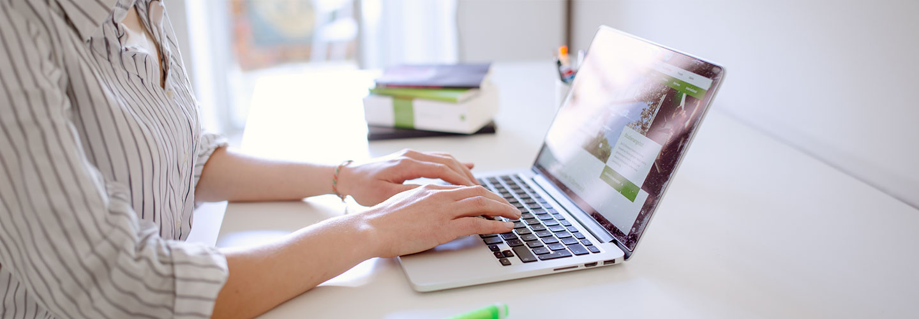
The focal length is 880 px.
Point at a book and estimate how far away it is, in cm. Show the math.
Position in the image: (433, 112)
Endpoints: (364, 113), (496, 111)
Size in pixels = √((496 - 364)² + (113 - 111)²) = 132 px
Physical size ≈ 20.3 cm
Depth = focal length × physical size / size in pixels = 880 × 20.3 / 132 = 135.3 cm
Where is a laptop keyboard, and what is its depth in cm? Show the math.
Position in the image: (533, 226)
Endpoints: (478, 183), (595, 252)
Size in pixels = √((595 - 478)² + (252 - 183)²) = 136 px
Physical size ≈ 14.4 cm
Depth = focal length × physical size / size in pixels = 880 × 14.4 / 136 = 93.2 cm
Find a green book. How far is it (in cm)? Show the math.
Position in the image: (428, 93)
Endpoints: (371, 91), (478, 93)
Size in pixels = √((478 - 371)² + (93 - 91)²) = 107 px
Physical size ≈ 16.4 cm
Depth = focal length × physical size / size in pixels = 880 × 16.4 / 107 = 134.9 cm
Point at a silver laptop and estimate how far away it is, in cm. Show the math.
Position in the image: (586, 170)
Endpoints: (443, 289), (697, 60)
Size in pixels = √((697 - 443)² + (289 - 60)²) = 342 px
Physical size ≈ 36.6 cm
Depth = focal length × physical size / size in pixels = 880 × 36.6 / 342 = 94.2 cm
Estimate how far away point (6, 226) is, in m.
0.748
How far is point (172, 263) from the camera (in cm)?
78.0
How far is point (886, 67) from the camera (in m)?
1.081
